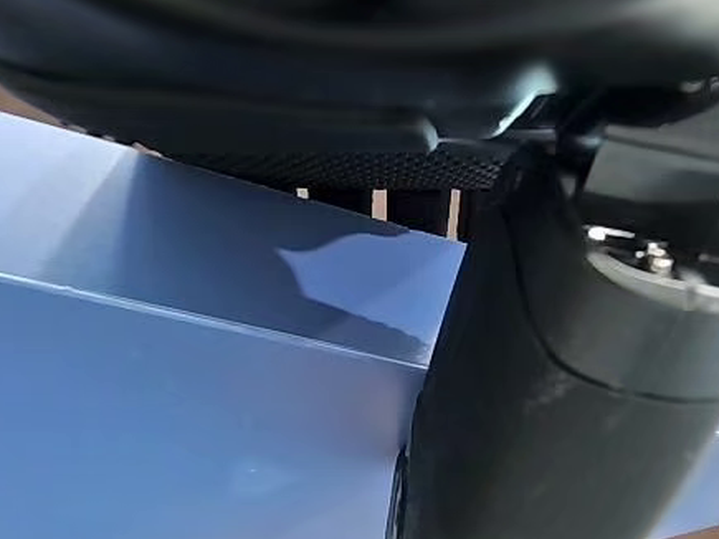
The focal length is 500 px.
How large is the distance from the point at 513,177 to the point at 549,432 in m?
0.035

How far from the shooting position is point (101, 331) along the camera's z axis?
8.9 cm

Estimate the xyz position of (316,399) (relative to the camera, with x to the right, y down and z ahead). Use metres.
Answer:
(-0.008, 0.025, 0.095)

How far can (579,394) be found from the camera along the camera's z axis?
2.49 inches

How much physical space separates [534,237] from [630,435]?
1.20 inches

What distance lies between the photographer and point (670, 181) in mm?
56

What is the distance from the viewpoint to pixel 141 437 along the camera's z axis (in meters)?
0.105

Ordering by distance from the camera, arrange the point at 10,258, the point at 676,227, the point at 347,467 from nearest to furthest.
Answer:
the point at 676,227
the point at 10,258
the point at 347,467

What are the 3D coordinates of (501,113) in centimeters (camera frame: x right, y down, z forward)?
(1.7, -1.8, 5.8)

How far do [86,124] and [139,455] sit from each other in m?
0.071

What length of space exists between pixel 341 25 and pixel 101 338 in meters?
0.068

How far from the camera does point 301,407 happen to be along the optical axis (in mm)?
96

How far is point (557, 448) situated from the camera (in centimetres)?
6.8

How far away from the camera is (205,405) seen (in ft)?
0.324

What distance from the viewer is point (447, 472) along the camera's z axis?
7.7 centimetres

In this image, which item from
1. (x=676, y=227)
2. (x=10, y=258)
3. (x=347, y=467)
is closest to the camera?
(x=676, y=227)

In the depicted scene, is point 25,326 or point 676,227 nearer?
point 676,227

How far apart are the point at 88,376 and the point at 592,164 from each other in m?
0.092

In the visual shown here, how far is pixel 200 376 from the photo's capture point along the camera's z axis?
0.309 feet

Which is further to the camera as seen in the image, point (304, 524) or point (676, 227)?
point (304, 524)

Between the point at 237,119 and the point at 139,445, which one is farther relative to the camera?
the point at 139,445

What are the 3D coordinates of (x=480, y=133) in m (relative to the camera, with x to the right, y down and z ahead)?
(0.015, -0.017, 0.063)

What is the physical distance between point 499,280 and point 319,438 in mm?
57
